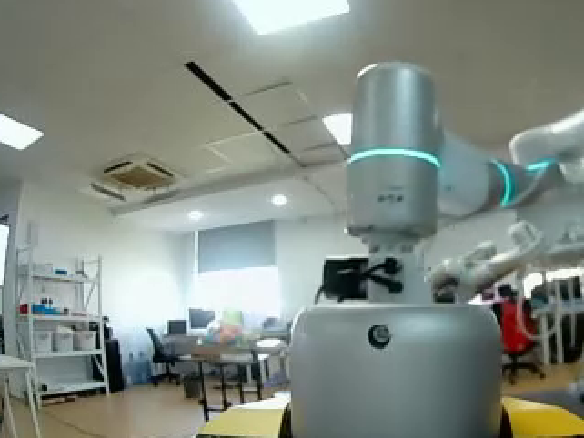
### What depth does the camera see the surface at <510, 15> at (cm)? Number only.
188.1

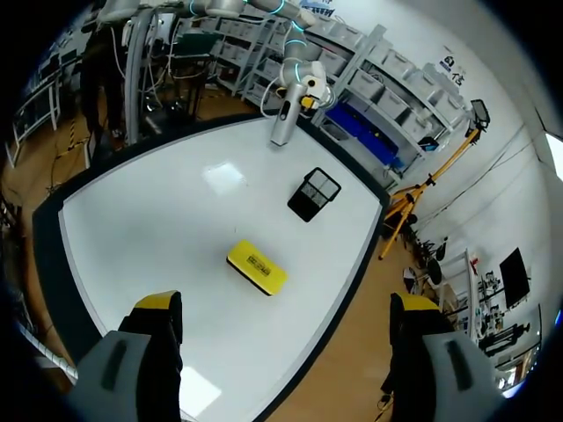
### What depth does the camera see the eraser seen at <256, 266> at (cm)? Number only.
31.1

